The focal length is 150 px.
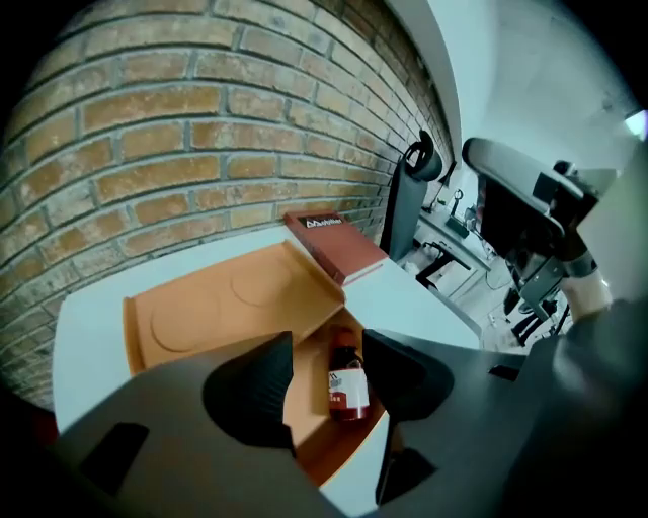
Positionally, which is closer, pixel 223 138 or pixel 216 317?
pixel 216 317

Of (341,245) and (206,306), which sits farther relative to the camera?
(341,245)

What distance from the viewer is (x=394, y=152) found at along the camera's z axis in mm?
547

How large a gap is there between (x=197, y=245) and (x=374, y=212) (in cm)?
76.3

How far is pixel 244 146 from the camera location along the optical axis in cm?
22.9

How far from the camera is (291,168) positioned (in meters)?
0.33

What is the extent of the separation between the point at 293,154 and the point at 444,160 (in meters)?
1.54

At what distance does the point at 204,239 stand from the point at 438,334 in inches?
21.99

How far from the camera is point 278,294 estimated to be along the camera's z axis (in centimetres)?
17.6

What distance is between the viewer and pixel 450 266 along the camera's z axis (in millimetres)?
2031

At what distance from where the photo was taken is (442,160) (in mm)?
1020

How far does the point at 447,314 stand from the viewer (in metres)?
0.32

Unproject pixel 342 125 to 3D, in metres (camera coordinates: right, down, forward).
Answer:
(0.046, -0.351, 0.329)

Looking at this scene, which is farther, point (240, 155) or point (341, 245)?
point (341, 245)

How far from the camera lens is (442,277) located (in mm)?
1792

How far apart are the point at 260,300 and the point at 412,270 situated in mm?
782

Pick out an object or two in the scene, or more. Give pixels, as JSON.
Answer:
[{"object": "small brown bottle", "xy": [345, 391]}, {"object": "open orange box", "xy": [304, 425]}]

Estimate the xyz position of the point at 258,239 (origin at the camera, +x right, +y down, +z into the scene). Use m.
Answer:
(-0.160, -0.046, 0.349)
